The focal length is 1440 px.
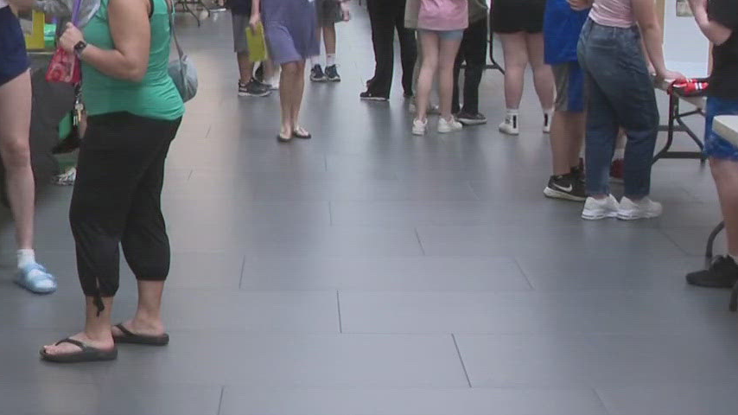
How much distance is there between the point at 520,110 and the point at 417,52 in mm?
1354

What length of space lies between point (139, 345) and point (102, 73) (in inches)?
41.6

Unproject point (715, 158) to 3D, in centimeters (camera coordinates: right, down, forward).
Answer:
(141, -20, 601)

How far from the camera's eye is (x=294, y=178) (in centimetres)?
834

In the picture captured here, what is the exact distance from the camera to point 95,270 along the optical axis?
4.70 m

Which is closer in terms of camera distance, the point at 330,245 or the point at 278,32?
the point at 330,245

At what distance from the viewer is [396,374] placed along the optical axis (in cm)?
481

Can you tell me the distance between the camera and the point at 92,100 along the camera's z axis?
456cm

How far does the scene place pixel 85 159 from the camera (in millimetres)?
4596

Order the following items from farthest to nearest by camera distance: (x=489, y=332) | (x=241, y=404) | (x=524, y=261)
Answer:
(x=524, y=261) → (x=489, y=332) → (x=241, y=404)

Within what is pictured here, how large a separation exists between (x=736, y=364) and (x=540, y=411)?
90 centimetres

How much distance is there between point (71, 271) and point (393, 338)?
5.19 ft

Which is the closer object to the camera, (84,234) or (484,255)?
(84,234)

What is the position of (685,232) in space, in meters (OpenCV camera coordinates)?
(1.52, 0.11, 7.10)

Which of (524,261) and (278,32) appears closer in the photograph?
(524,261)

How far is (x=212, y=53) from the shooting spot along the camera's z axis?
626 inches

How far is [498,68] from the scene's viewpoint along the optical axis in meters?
12.8

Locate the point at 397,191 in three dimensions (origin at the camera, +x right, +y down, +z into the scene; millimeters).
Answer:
(157, -90, 7990)

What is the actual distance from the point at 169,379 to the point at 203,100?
23.7ft

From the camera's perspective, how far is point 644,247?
6761 millimetres

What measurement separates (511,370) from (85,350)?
142 cm

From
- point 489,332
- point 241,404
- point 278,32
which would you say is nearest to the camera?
point 241,404

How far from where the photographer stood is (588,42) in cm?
699
